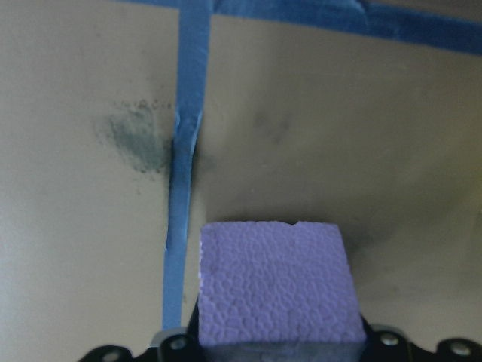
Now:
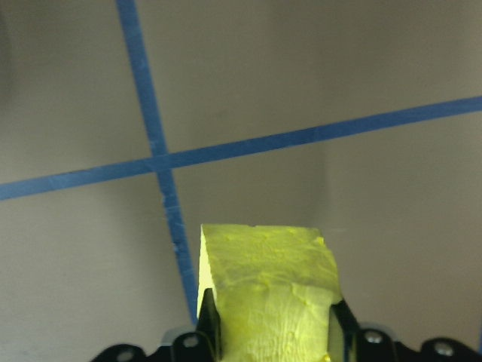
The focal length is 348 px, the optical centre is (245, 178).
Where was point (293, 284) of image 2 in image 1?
moved
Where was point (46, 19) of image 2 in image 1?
out of view
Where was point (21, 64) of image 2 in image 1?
out of view
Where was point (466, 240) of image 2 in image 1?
out of view
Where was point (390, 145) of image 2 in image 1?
out of view
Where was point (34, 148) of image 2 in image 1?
out of view
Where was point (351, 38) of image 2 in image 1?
out of view
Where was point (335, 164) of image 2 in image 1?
out of view
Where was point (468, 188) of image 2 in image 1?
out of view
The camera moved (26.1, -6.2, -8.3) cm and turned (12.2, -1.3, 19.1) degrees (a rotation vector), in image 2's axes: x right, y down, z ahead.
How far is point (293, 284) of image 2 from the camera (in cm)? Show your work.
Match in image 1: it moved, so can't triangulate
Depth ≈ 13.5 cm
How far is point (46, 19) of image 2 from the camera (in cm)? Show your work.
Match in image 1: out of view, so can't triangulate
Depth ≈ 18.3 cm
